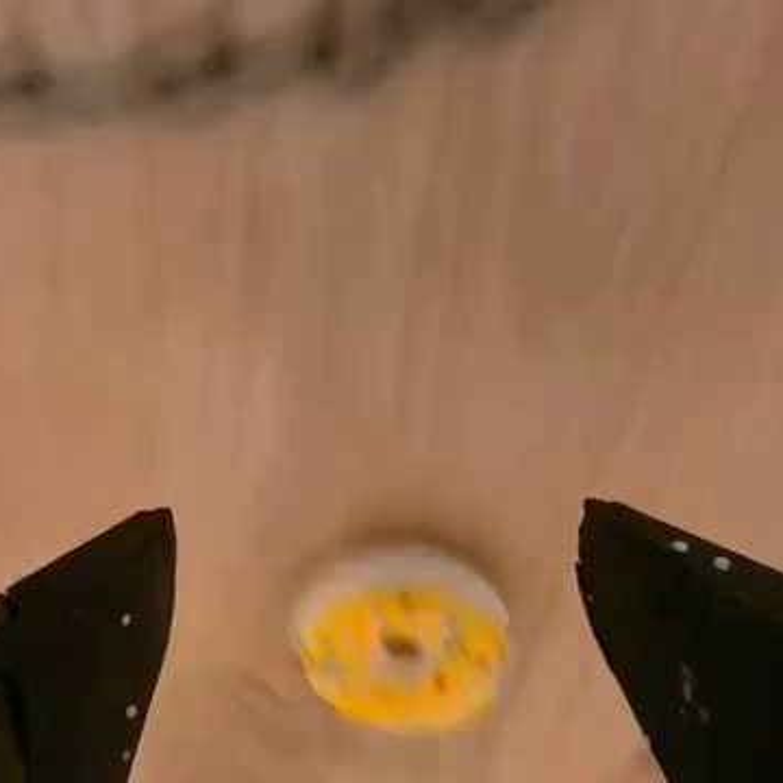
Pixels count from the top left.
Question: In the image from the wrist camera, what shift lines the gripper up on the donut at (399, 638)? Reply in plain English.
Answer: I'd say 1.2 centimetres right and 5.6 centimetres down.

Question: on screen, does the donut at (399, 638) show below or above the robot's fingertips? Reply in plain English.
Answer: In the image, the donut at (399, 638) is below the robot's fingertips.

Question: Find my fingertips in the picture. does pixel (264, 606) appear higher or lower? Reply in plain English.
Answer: In the picture, pixel (264, 606) appears lower than the fingertips.

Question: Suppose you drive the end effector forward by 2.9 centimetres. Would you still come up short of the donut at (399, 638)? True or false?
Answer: true

